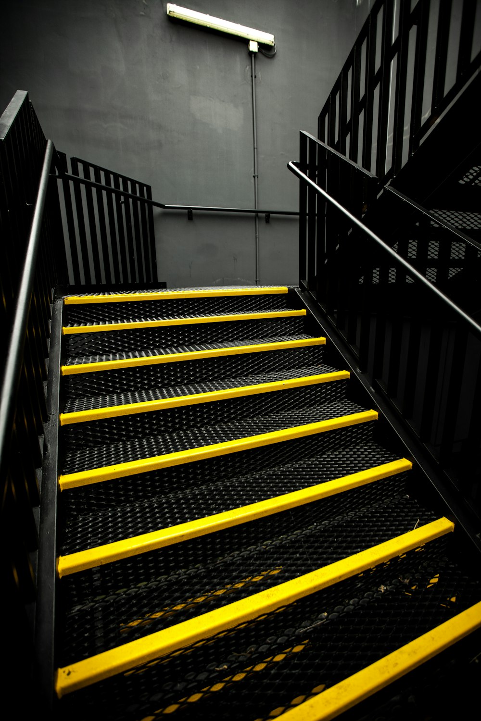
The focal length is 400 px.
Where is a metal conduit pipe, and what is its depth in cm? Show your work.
Position in the image: (256, 174)
Edge pixels: (251, 53), (258, 284)
Span in pixels = √((258 − 251)² + (284 − 53)²) = 231 px
True span ≈ 204.3 cm
Distance from the camera = focal length × true span / span in pixels = 400 × 204.3 / 231 = 353.8 cm
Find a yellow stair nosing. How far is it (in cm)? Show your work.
Position in the image: (239, 610)
Edge pixels: (55, 685), (453, 523)
Span in pixels = √((453 − 55)² + (685 − 523)²) = 430 px
True span ≈ 115.7 cm
Distance from the camera = focal length × true span / span in pixels = 400 × 115.7 / 430 = 107.6 cm
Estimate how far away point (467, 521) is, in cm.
137.8
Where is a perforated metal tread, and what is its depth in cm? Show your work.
Position in the image: (236, 564)
Edge pixels: (66, 630), (412, 500)
Span in pixels = √((412 − 66)² + (630 − 500)²) = 370 px
True span ≈ 112.1 cm
Distance from the camera = focal length × true span / span in pixels = 400 × 112.1 / 370 = 121.2 cm
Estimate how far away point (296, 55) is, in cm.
351.0
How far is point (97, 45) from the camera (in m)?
2.964
